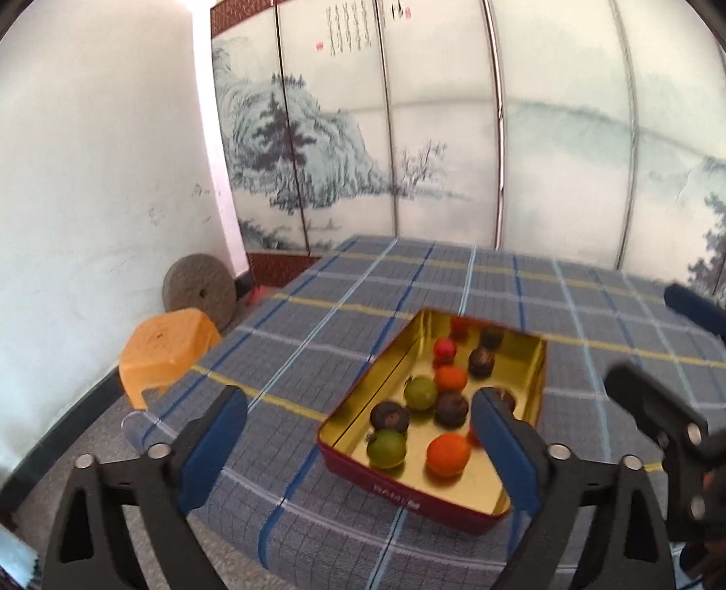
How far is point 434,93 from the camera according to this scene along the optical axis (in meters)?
0.880

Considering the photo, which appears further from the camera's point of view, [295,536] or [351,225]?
[351,225]

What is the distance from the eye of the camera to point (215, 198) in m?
1.595

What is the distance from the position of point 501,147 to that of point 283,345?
884 millimetres

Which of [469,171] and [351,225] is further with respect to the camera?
[351,225]

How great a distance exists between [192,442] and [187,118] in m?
1.843

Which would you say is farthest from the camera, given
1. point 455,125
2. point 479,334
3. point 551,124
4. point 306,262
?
point 306,262

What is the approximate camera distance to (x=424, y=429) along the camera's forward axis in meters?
0.282

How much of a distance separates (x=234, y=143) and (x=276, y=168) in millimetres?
330

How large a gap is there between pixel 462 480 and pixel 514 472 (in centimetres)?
20.6

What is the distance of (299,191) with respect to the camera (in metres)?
1.411

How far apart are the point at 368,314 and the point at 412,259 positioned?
0.231 meters

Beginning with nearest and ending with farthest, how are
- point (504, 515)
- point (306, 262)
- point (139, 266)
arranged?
point (504, 515) < point (139, 266) < point (306, 262)

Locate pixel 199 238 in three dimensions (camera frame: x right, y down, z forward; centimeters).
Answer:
(-95.9, -34.0, 153.6)

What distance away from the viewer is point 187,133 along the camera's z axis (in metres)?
1.279

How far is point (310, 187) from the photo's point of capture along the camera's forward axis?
138.0 centimetres

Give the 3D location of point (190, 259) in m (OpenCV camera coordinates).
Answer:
(-0.941, -0.200, 1.418)

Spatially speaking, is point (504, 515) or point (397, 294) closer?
point (504, 515)

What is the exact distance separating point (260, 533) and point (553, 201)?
3.597 feet

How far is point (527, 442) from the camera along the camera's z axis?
0.066m

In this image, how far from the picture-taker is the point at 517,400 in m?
0.295

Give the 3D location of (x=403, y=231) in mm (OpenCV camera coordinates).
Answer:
(179, -282, 1286)

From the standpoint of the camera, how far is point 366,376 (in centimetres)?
30.2
